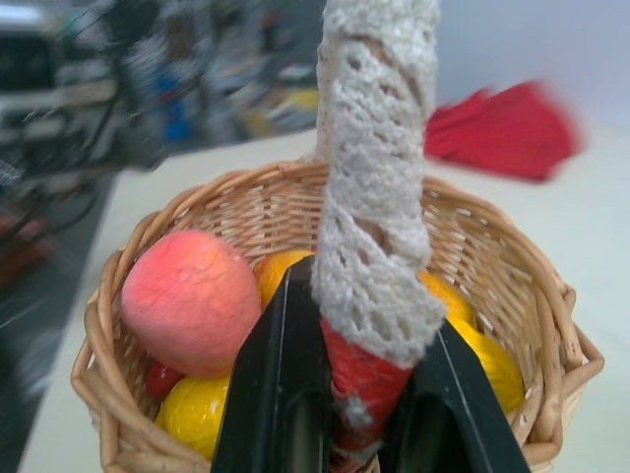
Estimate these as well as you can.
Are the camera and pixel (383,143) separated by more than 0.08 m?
no
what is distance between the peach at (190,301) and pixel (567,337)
0.147 m
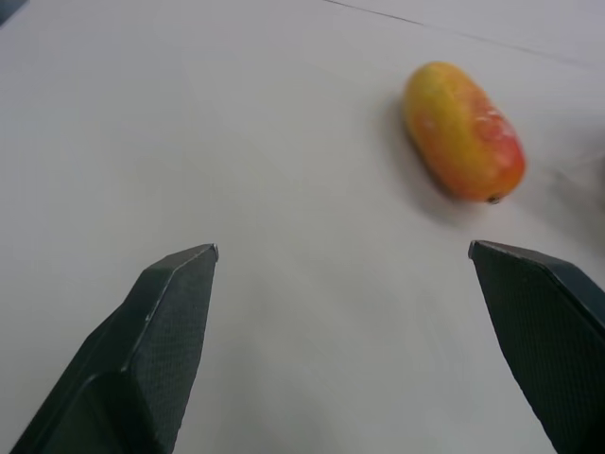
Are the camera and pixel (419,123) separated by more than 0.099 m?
yes
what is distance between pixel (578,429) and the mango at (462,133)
0.182 m
